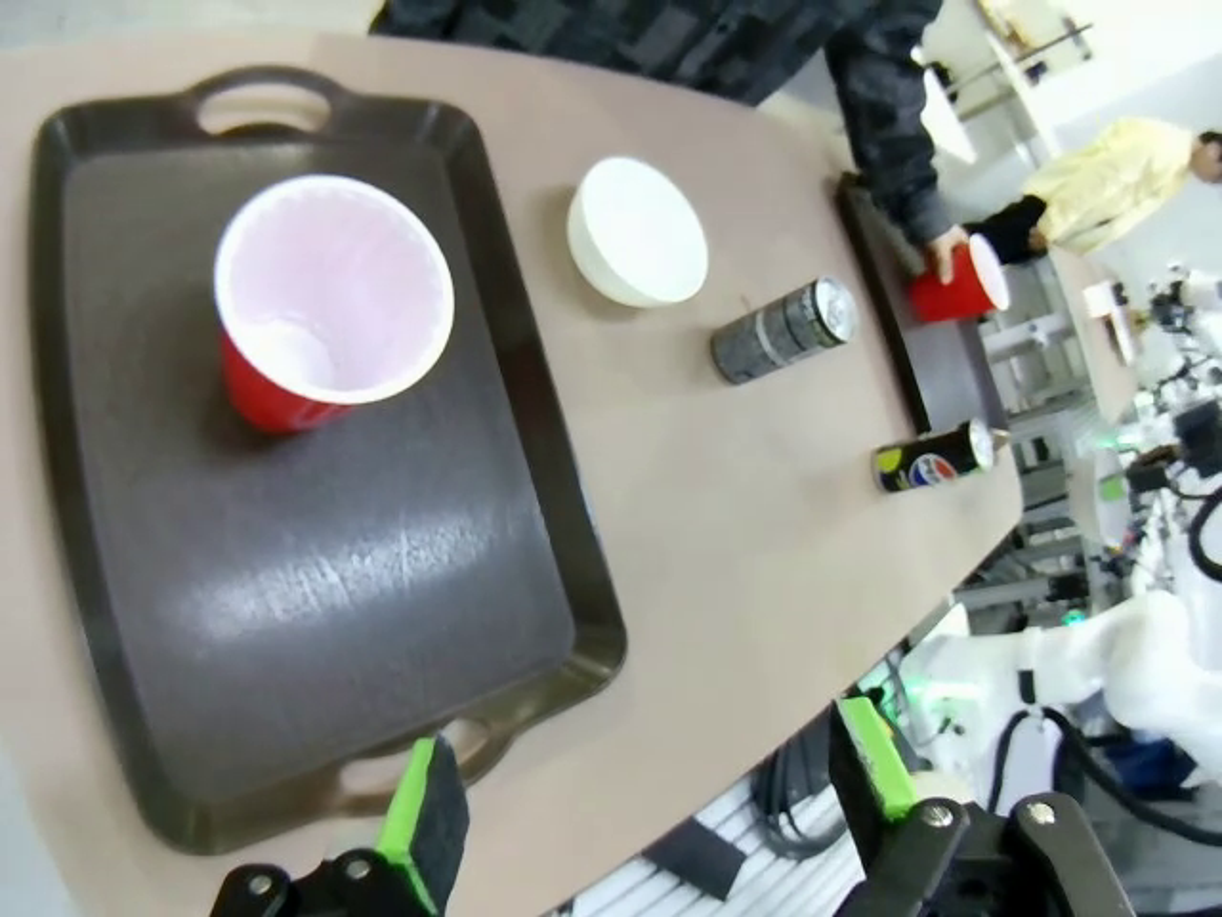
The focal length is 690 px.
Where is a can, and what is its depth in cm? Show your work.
Position in the image: (812, 319)
Opposite edges: (772, 304), (798, 359)
Apparent span = √((798 - 772)² + (359 - 304)²) = 61 px
Real span ≈ 4.7 cm
Depth = focal length × real span / apparent span = 690 × 4.7 / 61 = 53.2 cm
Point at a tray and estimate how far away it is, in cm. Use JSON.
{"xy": [308, 600], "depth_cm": 33.5}
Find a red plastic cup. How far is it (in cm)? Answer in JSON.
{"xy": [333, 285], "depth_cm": 31.0}
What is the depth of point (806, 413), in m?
0.646
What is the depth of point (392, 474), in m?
0.384
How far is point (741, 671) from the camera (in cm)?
53.1
